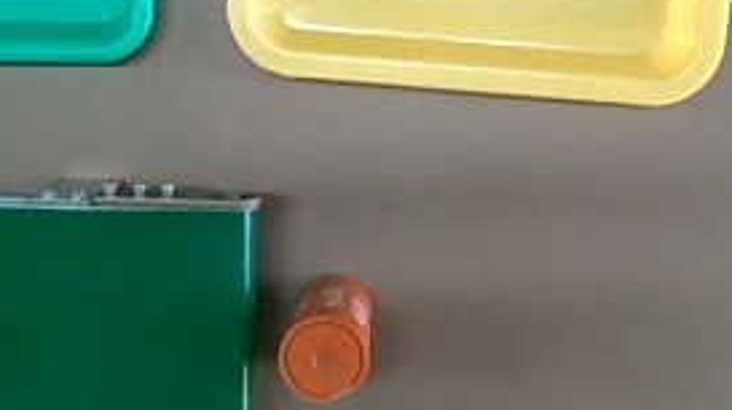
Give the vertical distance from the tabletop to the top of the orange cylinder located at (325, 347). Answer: Its top is 7.7 cm up.
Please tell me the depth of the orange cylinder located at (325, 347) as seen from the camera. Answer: 51.7 cm.
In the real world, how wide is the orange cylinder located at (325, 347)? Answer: I'd say 4.1 cm.
